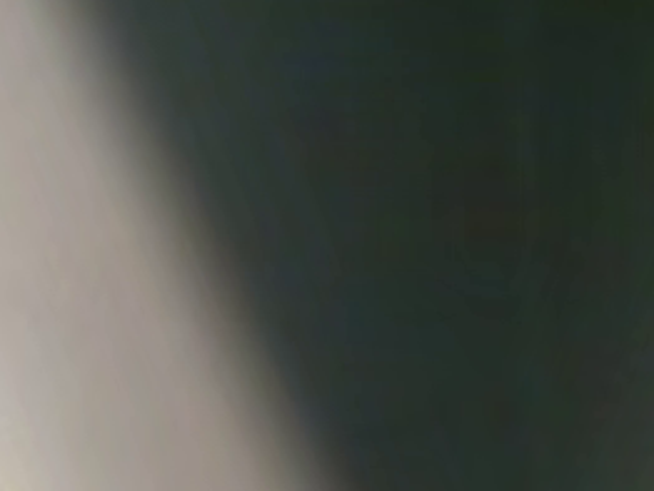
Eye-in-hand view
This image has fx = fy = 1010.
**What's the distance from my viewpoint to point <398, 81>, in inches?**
1.6 inches or so.

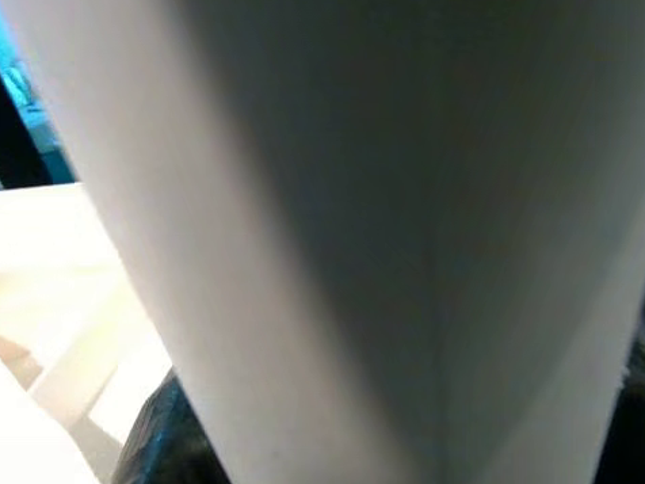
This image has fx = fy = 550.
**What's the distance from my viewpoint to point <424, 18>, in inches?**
1.5 inches or so.

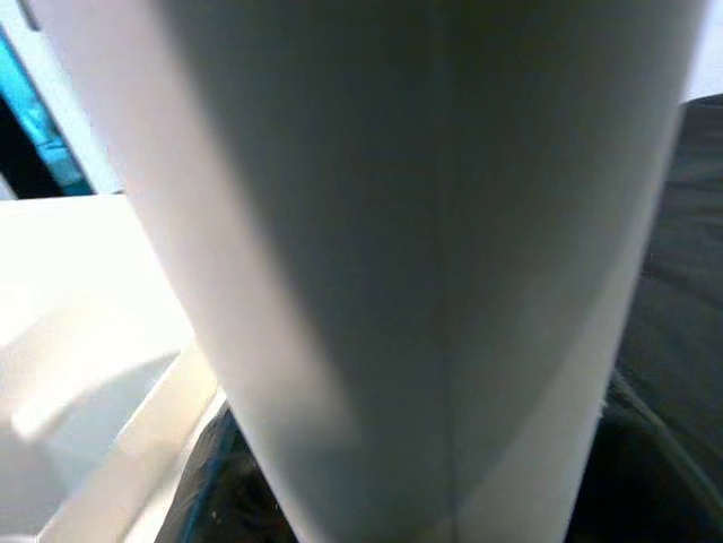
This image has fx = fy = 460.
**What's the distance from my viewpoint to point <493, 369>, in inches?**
2.0 inches or so.

